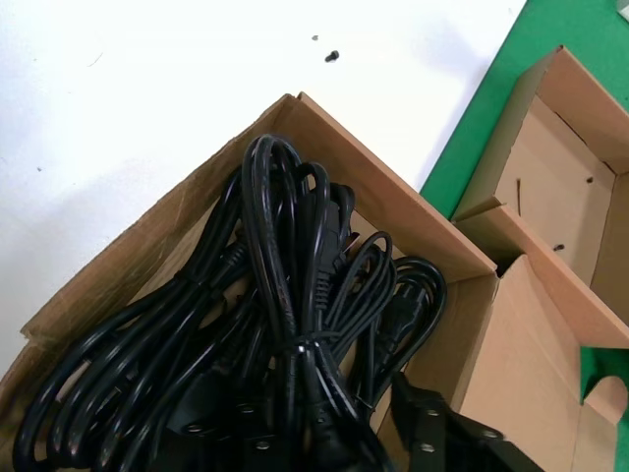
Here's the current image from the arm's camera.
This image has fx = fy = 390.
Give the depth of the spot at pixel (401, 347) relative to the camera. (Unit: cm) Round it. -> That's 26 cm.
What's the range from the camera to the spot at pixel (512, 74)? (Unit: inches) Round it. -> 17 in, roughly.
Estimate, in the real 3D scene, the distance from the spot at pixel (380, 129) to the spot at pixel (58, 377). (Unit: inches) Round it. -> The distance is about 11 in.
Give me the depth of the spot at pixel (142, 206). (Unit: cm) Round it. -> About 23 cm from the camera.
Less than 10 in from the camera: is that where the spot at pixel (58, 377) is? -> yes
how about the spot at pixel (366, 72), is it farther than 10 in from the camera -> yes
